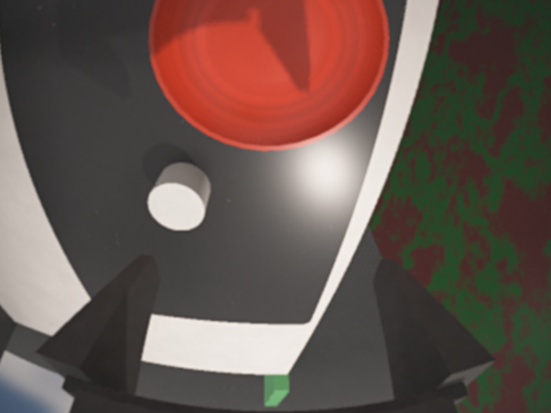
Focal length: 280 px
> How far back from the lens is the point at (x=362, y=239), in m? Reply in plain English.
It's about 1.159 m away.
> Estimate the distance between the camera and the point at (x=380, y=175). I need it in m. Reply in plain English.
Estimated at 0.221 m.
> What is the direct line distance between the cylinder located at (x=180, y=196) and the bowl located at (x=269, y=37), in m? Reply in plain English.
Straight line: 0.124 m.
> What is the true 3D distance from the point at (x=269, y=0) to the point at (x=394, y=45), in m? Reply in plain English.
Somewhere around 0.090 m.
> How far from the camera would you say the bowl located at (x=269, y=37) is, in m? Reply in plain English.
It's 0.150 m away.
